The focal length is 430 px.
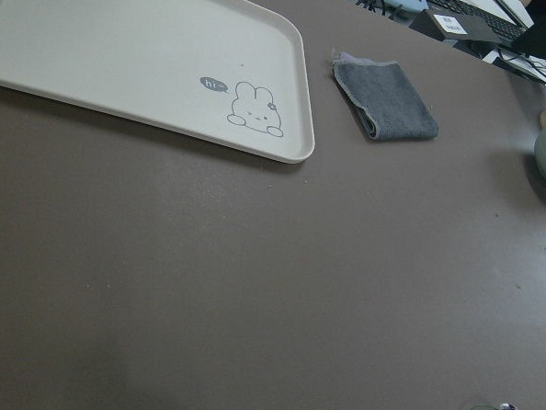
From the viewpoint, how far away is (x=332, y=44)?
22.03 inches

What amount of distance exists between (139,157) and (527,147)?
23.74 inches

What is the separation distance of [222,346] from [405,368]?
16.1cm

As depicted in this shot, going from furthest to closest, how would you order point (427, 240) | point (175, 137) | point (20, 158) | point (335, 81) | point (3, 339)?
point (335, 81) > point (427, 240) > point (175, 137) > point (20, 158) > point (3, 339)

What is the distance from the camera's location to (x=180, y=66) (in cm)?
41.0

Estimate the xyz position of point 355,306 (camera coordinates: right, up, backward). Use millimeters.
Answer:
(70, -86, -361)

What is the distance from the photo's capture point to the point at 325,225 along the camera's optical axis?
39.3 cm

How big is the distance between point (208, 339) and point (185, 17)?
33.2 cm

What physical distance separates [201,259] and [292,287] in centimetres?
7.7

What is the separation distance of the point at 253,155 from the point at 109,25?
0.586 ft

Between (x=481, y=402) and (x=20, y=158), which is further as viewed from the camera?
(x=481, y=402)

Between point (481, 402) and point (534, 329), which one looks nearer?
point (481, 402)

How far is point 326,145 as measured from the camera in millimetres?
451

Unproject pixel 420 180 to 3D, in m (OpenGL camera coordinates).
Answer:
(0.170, 0.028, -0.495)

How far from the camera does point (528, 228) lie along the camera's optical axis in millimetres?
551

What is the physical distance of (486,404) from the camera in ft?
1.225

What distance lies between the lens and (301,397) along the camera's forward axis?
11.79 inches

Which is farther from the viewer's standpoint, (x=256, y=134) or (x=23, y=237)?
(x=256, y=134)

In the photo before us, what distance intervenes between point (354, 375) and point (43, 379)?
215mm

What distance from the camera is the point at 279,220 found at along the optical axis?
372 mm

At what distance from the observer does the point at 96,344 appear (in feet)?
0.844

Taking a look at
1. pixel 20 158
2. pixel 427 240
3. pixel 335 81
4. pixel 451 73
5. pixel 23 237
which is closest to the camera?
pixel 23 237

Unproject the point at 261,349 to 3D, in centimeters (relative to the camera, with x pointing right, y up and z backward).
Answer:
(-0.8, -10.3, -30.4)
